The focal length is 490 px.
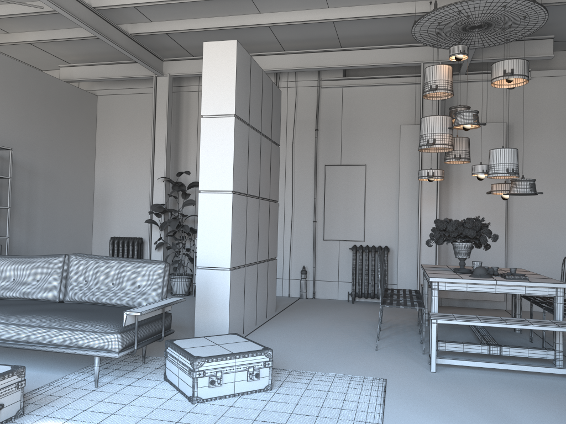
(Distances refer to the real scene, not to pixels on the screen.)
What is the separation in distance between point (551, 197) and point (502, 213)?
823 mm

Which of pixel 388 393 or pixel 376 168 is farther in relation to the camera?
pixel 376 168

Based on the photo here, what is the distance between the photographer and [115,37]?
7.28 meters

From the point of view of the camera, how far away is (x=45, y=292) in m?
4.52

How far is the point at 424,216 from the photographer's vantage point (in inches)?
300

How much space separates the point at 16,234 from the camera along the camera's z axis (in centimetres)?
776

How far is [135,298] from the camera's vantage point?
432 cm

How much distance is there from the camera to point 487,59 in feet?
24.4

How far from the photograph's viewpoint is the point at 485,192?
7.86m

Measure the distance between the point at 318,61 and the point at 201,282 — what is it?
4.55m

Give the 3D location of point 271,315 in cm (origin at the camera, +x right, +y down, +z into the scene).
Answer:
(-17, 145, 687)

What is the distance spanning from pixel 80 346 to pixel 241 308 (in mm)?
2189

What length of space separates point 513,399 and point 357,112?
19.1 ft

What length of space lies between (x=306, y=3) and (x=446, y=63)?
2.46 metres

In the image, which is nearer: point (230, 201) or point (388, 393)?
point (388, 393)

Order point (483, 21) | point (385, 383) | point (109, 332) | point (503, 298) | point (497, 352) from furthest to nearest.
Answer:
point (503, 298) > point (483, 21) > point (497, 352) > point (385, 383) > point (109, 332)

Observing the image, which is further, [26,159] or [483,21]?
[26,159]

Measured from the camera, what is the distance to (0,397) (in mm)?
2970

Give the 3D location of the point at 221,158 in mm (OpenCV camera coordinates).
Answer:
(-654, -577, 5248)

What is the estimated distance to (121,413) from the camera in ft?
10.5

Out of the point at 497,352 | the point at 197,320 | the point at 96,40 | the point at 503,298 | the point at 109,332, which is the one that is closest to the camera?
the point at 109,332

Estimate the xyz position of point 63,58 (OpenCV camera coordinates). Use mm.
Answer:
(-4167, -2909, 9296)

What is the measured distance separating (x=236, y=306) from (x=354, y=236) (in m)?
3.59
